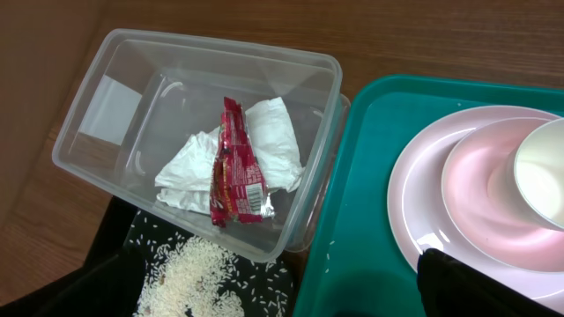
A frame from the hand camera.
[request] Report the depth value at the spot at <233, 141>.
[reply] 11.9 inches
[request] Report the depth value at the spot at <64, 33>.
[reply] 20.5 inches
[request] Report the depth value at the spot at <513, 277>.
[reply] 9.5 inches
